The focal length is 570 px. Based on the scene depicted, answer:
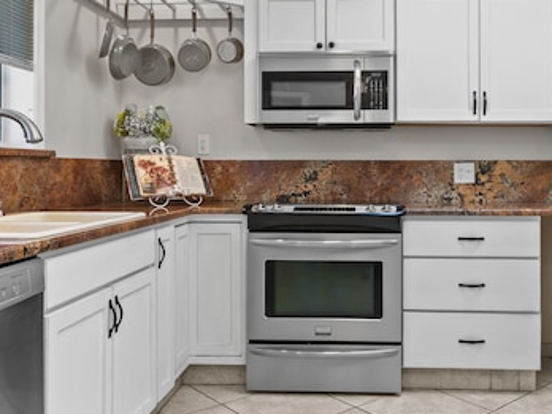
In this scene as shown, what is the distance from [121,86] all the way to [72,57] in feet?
1.88

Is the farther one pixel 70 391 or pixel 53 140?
pixel 53 140

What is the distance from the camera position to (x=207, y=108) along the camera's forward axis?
3547 millimetres

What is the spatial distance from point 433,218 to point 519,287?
0.54 m

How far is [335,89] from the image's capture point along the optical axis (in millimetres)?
3052

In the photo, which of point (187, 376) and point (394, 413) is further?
point (187, 376)

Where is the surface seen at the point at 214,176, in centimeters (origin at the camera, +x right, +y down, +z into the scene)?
(-37, -19, 355)

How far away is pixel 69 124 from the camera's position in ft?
9.77

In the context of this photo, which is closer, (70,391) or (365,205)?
(70,391)

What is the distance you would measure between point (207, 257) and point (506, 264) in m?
1.50

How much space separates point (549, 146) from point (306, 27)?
160 cm

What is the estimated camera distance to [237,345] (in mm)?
2957

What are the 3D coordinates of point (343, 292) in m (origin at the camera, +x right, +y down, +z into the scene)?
(0.34, 0.42, 2.82)

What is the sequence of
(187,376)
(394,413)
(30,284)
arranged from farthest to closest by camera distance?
(187,376) > (394,413) > (30,284)

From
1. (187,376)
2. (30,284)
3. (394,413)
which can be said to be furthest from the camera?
(187,376)

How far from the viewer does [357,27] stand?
3024mm

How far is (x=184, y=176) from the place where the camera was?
308 cm

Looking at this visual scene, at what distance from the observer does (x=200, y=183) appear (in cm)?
315

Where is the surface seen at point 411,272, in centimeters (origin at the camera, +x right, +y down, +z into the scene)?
(67, 32, 279)

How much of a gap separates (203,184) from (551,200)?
2.02m

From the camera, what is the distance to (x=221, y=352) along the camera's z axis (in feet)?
9.77

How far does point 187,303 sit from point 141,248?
2.23ft

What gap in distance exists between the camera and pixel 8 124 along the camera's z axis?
261cm
